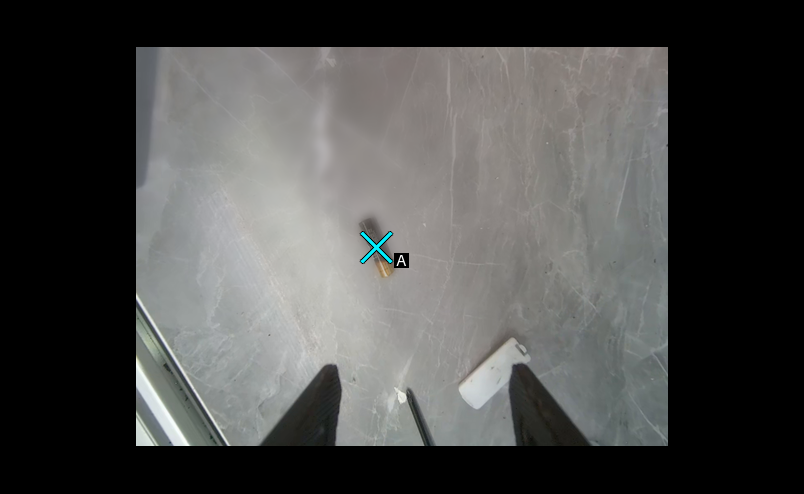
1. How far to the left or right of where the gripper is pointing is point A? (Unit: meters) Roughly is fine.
Left 0.04 m.
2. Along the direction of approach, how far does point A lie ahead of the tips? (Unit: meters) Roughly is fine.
0.12 m.
